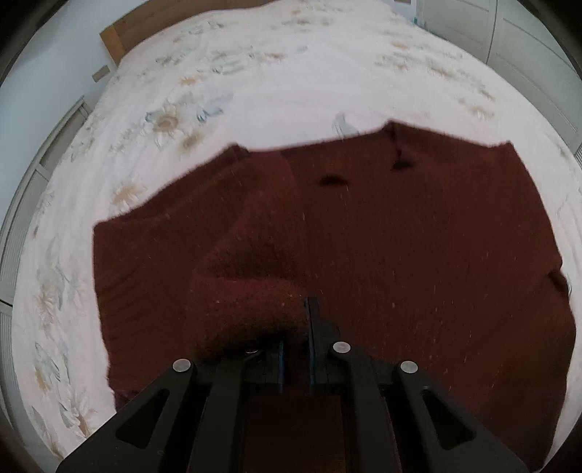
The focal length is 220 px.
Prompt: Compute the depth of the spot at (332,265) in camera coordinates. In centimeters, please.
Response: 16

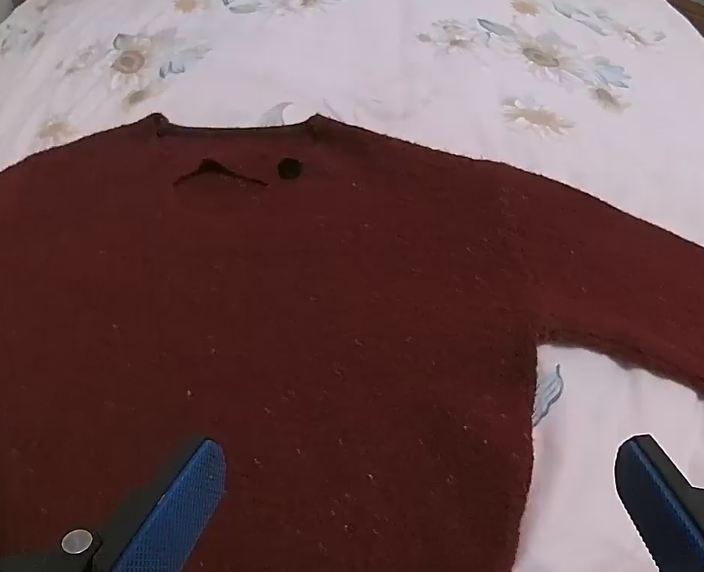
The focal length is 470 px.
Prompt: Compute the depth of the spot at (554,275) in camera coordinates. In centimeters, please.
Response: 33

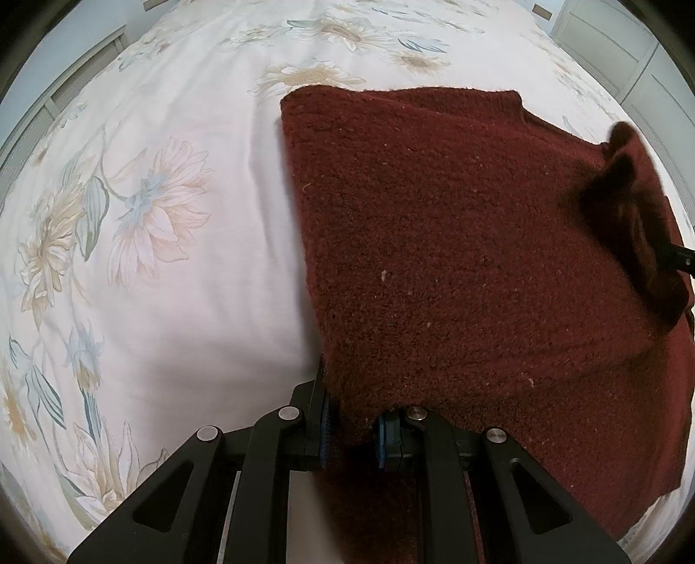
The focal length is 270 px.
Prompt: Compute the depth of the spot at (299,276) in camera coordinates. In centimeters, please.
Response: 11

